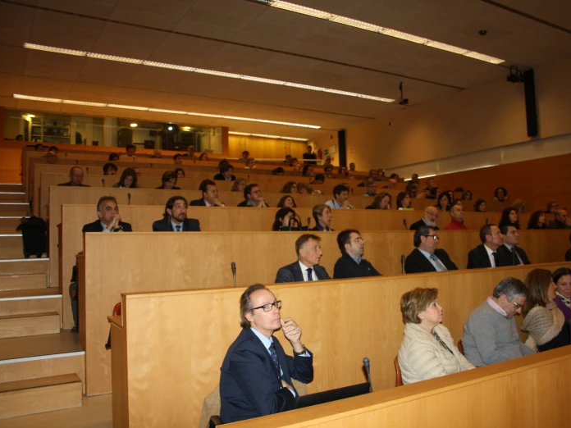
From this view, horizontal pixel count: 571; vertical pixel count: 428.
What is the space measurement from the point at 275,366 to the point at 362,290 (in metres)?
0.95

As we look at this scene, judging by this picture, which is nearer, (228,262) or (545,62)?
(228,262)

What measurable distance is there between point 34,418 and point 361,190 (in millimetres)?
6816

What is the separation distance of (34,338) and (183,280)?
124cm

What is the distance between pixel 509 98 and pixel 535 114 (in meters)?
0.67

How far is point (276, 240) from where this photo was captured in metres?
3.96

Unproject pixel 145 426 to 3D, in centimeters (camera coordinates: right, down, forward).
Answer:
(-66, 100, 232)

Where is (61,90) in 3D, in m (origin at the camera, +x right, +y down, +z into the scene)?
(-4.65, -2.56, 10.27)

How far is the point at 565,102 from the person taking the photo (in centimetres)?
875

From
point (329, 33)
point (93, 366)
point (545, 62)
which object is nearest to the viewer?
point (93, 366)

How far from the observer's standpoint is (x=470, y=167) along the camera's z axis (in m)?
10.7

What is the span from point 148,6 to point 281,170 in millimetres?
3957

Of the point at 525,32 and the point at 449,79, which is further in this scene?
the point at 449,79

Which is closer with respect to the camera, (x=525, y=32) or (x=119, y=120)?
(x=525, y=32)

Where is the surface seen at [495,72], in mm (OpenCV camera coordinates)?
(4072, -2738, 9408)

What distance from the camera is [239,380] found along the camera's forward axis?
6.15ft

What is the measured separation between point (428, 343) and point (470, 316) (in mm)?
617

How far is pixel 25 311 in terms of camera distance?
3.95m

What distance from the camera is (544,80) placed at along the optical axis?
9.05 metres

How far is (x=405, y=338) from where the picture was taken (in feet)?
7.68

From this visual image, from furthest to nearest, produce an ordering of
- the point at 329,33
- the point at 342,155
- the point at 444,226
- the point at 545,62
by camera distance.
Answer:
the point at 342,155 > the point at 545,62 > the point at 329,33 > the point at 444,226

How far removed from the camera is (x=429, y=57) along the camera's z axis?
28.1 ft

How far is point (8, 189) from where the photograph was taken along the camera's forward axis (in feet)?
25.8
